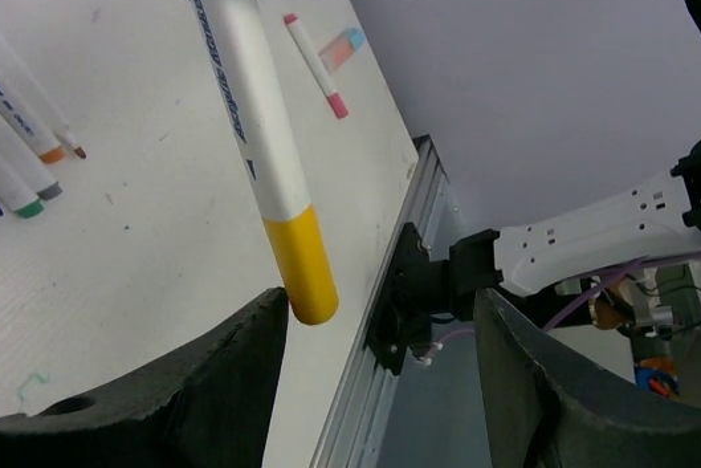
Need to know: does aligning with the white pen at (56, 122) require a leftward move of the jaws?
Yes
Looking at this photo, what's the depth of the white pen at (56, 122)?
0.273 m
